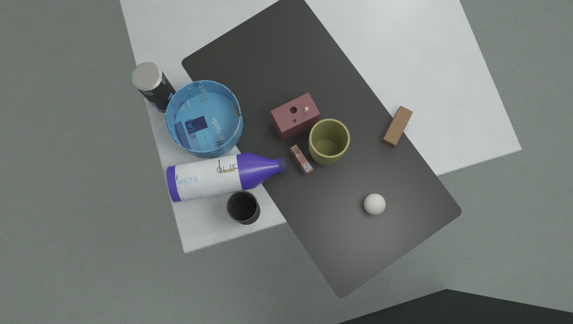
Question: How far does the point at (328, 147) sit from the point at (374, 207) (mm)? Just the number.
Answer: 148

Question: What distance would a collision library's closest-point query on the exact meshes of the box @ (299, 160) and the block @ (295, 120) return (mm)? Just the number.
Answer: 23

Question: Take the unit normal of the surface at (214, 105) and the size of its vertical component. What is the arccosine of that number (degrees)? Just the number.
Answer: 0

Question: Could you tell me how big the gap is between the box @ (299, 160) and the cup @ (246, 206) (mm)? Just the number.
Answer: 105

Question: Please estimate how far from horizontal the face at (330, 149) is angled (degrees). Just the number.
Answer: 0

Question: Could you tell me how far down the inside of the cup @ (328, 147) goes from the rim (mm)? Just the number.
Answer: 102

